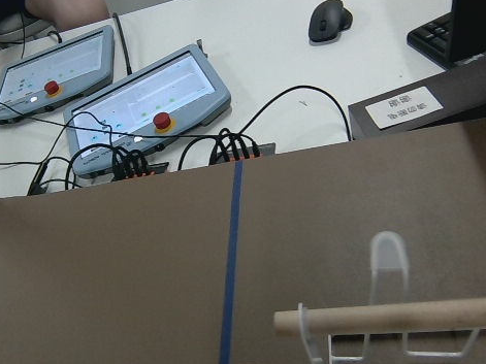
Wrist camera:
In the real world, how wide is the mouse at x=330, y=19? Close to 7.8 centimeters.
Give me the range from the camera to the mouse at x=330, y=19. 85.5 centimeters from the camera.
